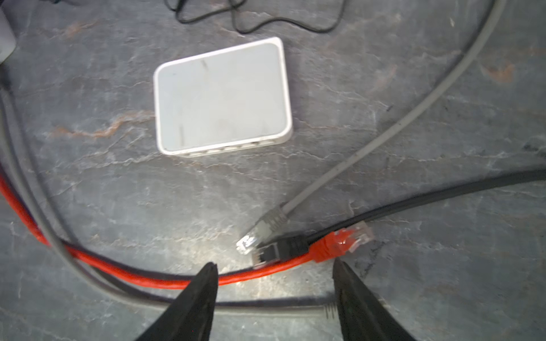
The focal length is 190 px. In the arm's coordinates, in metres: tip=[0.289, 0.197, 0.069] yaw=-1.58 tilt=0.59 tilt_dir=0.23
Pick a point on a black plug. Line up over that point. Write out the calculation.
Black plug: pixel (274, 248)
Where the gripper would land: (283, 245)
Offset right in the image ≈ -0.007 m
Offset up in the image ≈ -0.003 m
Image right, in the arm's axes = (cos(yaw), sin(yaw)) = (cos(-1.58), sin(-1.58)) = (-0.009, -1.000)
Image up, in the arm's axes = (-sin(yaw), cos(yaw)) = (1.000, -0.009)
Move = offset right × image right + offset up × image up = -0.007 × (-0.009, -1.000) + (-0.003) × (1.000, -0.009) = (-0.003, 0.007) m
New position = tip + move = (0.289, 0.197) + (-0.003, 0.007) = (0.286, 0.204) m
Distance to move = √((-0.003)² + 0.007²) = 0.008 m
Lined up to begin with (within 0.02 m)? 0.008 < 0.02, so yes
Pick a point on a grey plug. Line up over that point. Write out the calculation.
Grey plug: pixel (259, 233)
Where the gripper would land: (283, 245)
Offset right in the image ≈ -0.020 m
Offset up in the image ≈ 0.005 m
Image right, in the arm's axes = (cos(yaw), sin(yaw)) = (cos(-1.58), sin(-1.58)) = (-0.009, -1.000)
Image up, in the arm's axes = (-sin(yaw), cos(yaw)) = (1.000, -0.009)
Move = offset right × image right + offset up × image up = -0.020 × (-0.009, -1.000) + 0.005 × (1.000, -0.009) = (0.005, 0.020) m
New position = tip + move = (0.289, 0.197) + (0.005, 0.020) = (0.294, 0.217) m
Distance to move = √(0.005² + 0.020²) = 0.021 m
Lined up to begin with (within 0.02 m)? 0.021 ≥ 0.02, so no
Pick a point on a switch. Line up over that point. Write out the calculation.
Switch: pixel (221, 97)
Where the gripper would land: (283, 245)
Offset right in the image ≈ -0.044 m
Offset up in the image ≈ 0.102 m
Image right, in the arm's axes = (cos(yaw), sin(yaw)) = (cos(-1.58), sin(-1.58)) = (-0.009, -1.000)
Image up, in the arm's axes = (-sin(yaw), cos(yaw)) = (1.000, -0.009)
Move = offset right × image right + offset up × image up = -0.044 × (-0.009, -1.000) + 0.102 × (1.000, -0.009) = (0.102, 0.043) m
New position = tip + move = (0.289, 0.197) + (0.102, 0.043) = (0.391, 0.240) m
Distance to move = √(0.102² + 0.043²) = 0.111 m
Lined up to begin with (within 0.02 m)? 0.111 ≥ 0.02, so no
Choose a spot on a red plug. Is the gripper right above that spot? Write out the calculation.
Red plug: pixel (343, 240)
Where the gripper would land: (283, 245)
Offset right in the image ≈ 0.039 m
Offset up in the image ≈ 0.006 m
Image right, in the arm's axes = (cos(yaw), sin(yaw)) = (cos(-1.58), sin(-1.58)) = (-0.009, -1.000)
Image up, in the arm's axes = (-sin(yaw), cos(yaw)) = (1.000, -0.009)
Move = offset right × image right + offset up × image up = 0.039 × (-0.009, -1.000) + 0.006 × (1.000, -0.009) = (0.006, -0.039) m
New position = tip + move = (0.289, 0.197) + (0.006, -0.039) = (0.295, 0.158) m
Distance to move = √(0.006² + (-0.039)²) = 0.039 m
Lined up (within 0.02 m)? 0.039 ≥ 0.02, so no
